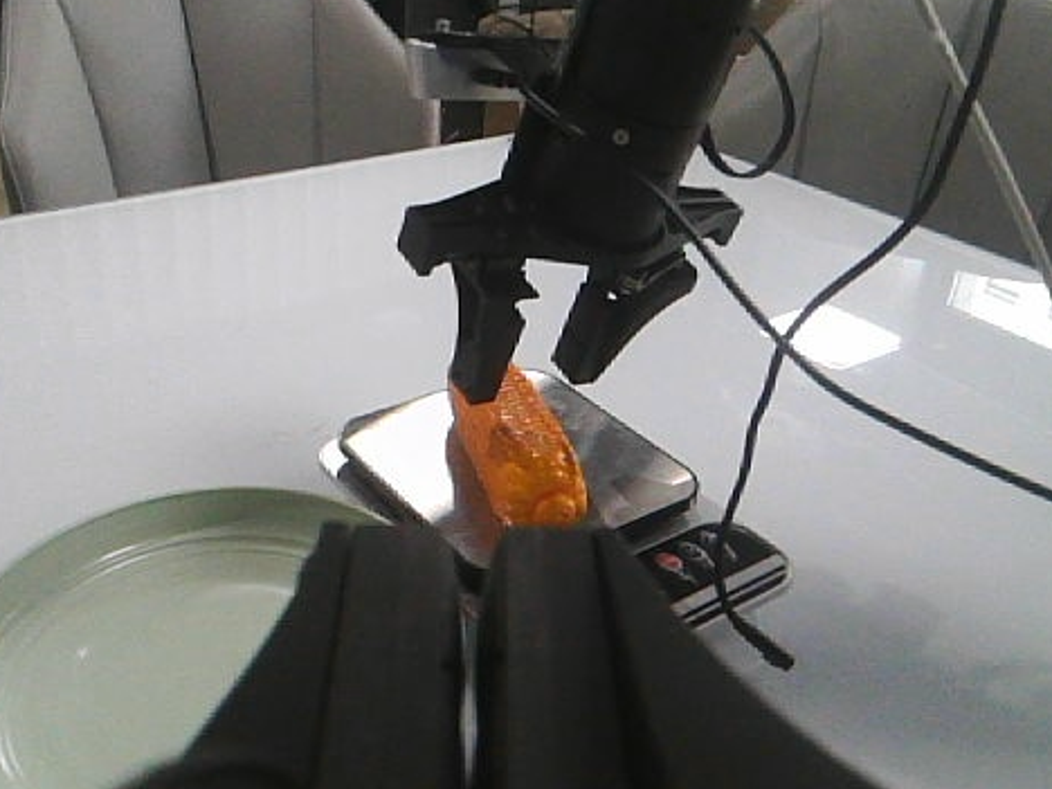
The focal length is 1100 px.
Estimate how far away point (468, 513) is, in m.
0.501
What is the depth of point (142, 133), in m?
1.261
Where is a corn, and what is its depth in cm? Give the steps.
Pixel: (524, 459)
Opposite edges: (475, 473), (564, 429)
Size in the image = √((564 - 475)² + (473 - 429)²) = 99 px
True size ≈ 4.5 cm
Distance = focal length · true size / size in the image = 1100 · 4.5 / 99 = 50.0 cm
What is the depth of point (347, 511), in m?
0.517
